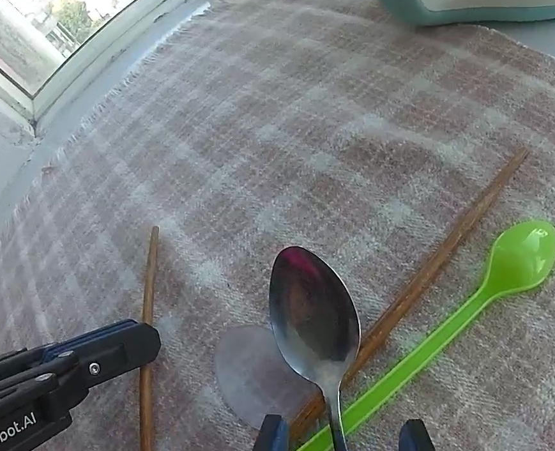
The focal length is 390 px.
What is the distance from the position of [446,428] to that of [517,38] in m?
0.233

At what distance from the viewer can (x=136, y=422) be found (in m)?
0.171

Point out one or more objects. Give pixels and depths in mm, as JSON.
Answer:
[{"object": "green spoon", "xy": [461, 314], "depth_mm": 131}, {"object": "metal spoon", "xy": [317, 321], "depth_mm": 136}]

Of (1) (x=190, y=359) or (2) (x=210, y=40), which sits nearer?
(1) (x=190, y=359)

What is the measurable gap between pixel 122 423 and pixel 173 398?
0.038 m

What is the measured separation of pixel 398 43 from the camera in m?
0.228

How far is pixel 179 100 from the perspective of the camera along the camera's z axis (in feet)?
0.973

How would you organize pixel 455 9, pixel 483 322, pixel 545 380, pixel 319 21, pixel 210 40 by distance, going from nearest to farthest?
pixel 545 380, pixel 483 322, pixel 455 9, pixel 319 21, pixel 210 40

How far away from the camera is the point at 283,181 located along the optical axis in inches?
8.00

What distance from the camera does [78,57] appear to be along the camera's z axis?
17.95 inches

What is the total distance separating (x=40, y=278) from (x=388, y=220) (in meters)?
0.263

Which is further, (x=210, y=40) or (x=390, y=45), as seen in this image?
(x=210, y=40)

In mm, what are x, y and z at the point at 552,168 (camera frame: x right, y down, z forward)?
(121, -34, 147)

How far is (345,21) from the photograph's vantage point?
0.265 m

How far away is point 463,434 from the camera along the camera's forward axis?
111 millimetres

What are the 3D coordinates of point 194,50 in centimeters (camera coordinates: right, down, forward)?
(-8.1, -16.8, 34.0)

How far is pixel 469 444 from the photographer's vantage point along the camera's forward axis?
4.26 inches

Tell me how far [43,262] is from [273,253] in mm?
215
